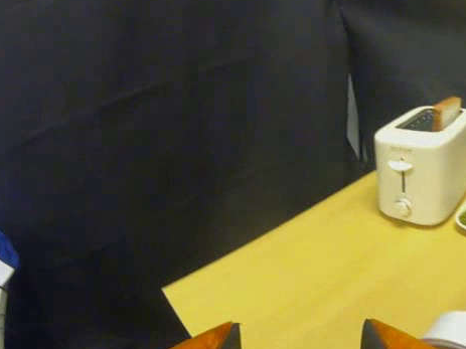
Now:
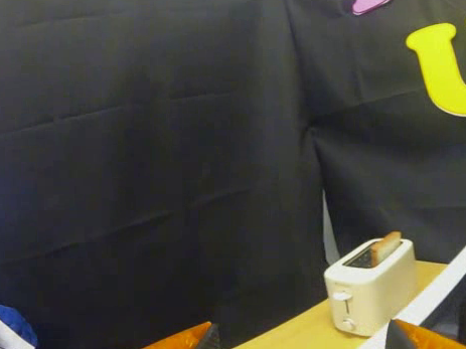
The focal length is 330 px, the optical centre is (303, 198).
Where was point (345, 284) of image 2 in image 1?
[406, 148]
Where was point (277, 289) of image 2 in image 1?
[295, 170]
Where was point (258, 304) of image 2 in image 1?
[271, 192]
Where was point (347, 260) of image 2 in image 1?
[401, 123]
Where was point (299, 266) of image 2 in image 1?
[320, 143]
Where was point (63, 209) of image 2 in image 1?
[42, 89]
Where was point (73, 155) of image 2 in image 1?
[57, 26]
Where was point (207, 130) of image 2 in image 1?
out of view
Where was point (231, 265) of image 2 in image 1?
[243, 144]
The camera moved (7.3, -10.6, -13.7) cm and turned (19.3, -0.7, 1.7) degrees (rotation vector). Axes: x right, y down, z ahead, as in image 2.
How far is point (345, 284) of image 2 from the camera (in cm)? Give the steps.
In image 1: (406, 148)
Lens distortion: too large to triangulate
Depth ≈ 58.7 cm
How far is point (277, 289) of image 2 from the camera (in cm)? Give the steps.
In image 1: (295, 170)
Lens distortion: too large to triangulate
Depth ≈ 106.5 cm
